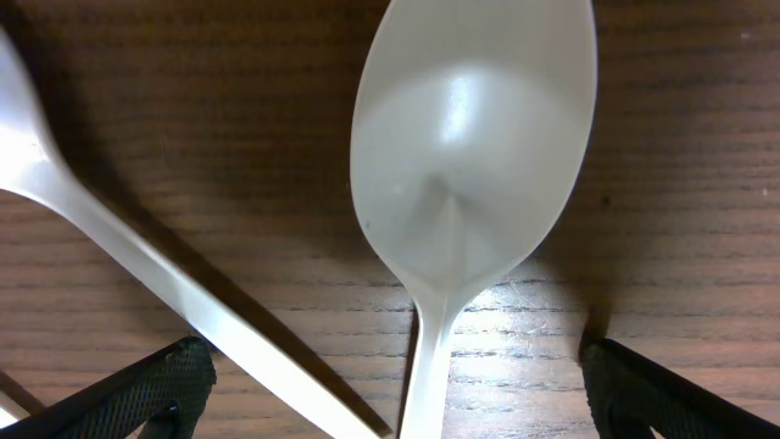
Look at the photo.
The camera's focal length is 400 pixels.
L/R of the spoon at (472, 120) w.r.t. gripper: right
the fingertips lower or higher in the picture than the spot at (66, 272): lower
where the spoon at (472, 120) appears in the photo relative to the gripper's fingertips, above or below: above
